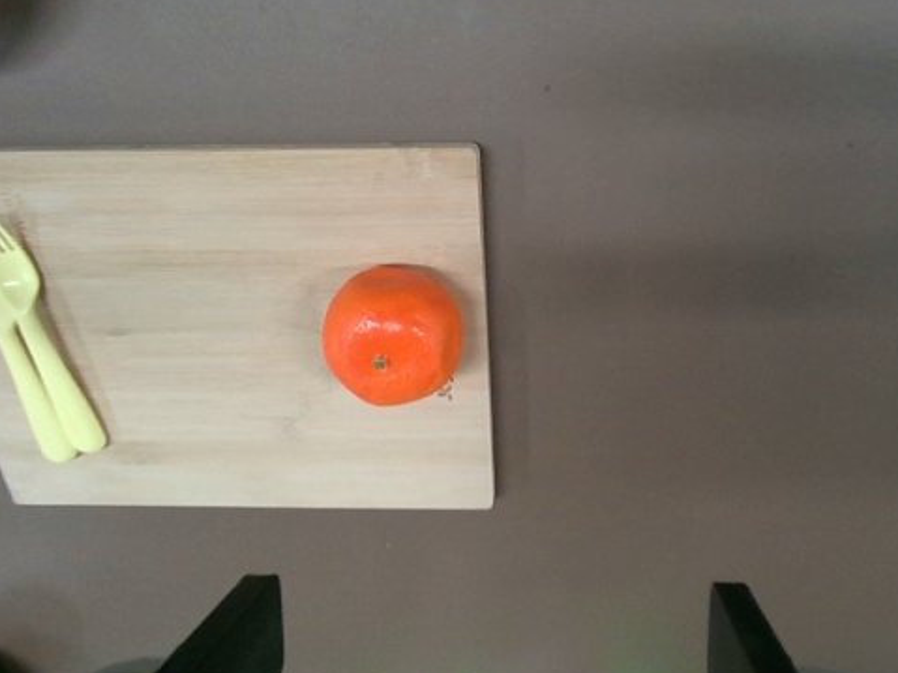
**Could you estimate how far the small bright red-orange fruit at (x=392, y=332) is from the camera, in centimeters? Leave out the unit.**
37.3

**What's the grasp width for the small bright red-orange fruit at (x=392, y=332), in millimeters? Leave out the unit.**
74

